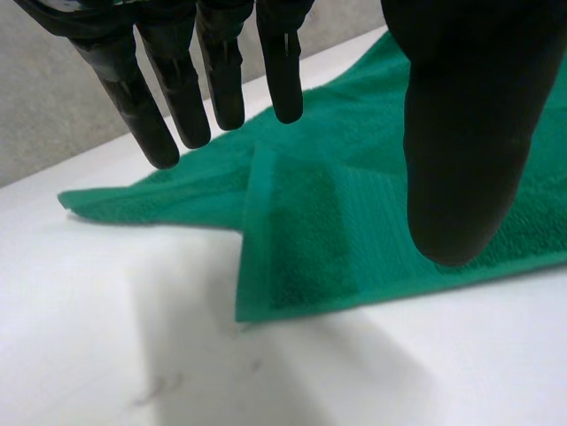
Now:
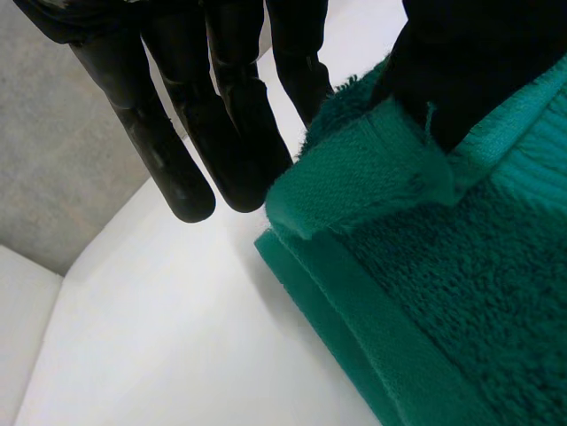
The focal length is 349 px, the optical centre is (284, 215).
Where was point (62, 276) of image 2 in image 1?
out of view
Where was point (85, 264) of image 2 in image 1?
out of view
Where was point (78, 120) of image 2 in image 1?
[17, 88]
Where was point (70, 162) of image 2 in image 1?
out of view
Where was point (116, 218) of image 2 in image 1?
[16, 185]
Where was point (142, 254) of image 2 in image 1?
[40, 218]
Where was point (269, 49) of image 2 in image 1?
[209, 99]
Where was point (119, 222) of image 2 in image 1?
[19, 189]
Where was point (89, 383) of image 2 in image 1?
out of view
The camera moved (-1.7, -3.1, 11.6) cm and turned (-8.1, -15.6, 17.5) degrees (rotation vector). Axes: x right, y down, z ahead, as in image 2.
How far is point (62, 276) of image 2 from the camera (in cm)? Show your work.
In image 1: out of view, so can't triangulate
Depth ≈ 56.5 cm
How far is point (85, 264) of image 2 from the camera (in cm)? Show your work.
In image 1: out of view, so can't triangulate
Depth ≈ 50.7 cm
